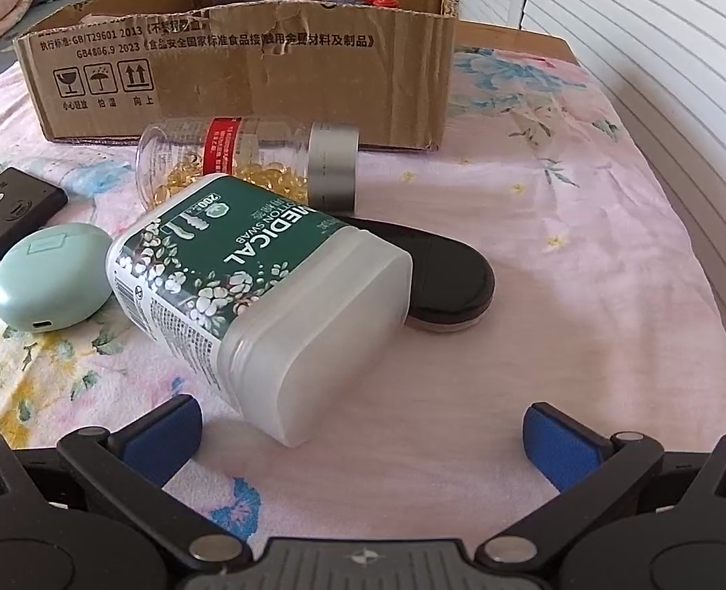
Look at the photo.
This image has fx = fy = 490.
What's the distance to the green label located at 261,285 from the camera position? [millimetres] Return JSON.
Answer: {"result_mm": 134}
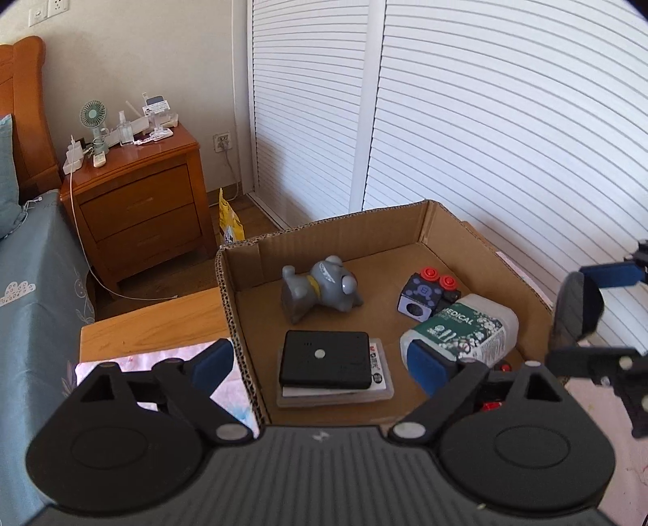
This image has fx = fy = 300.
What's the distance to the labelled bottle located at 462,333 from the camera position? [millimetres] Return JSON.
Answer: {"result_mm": 202}
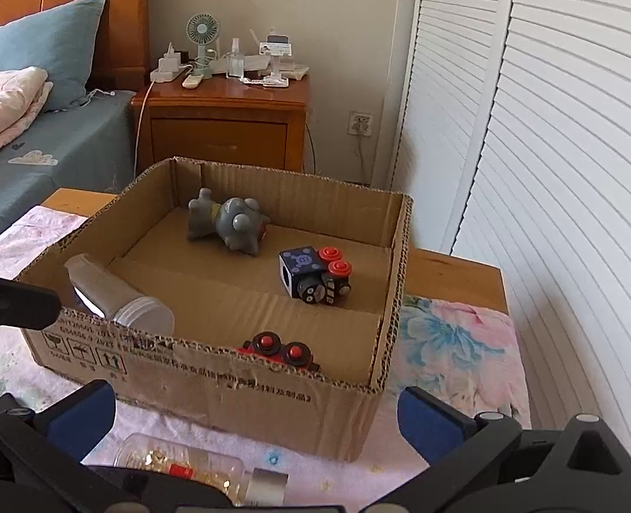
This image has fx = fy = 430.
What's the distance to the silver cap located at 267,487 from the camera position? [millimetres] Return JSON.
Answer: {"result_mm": 201}
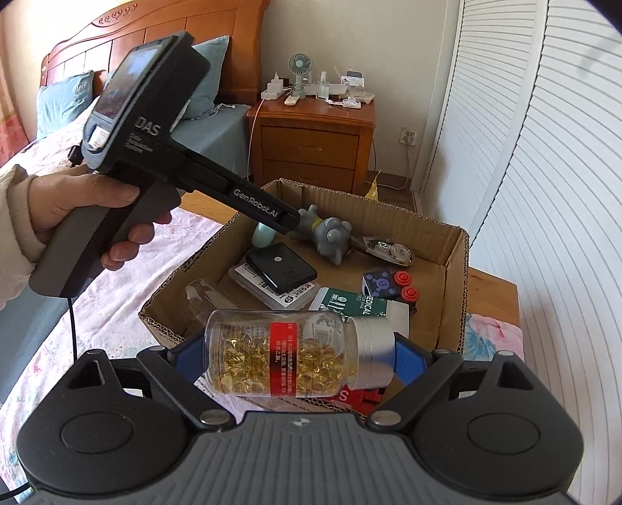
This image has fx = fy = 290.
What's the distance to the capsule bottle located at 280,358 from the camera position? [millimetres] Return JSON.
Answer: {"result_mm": 113}
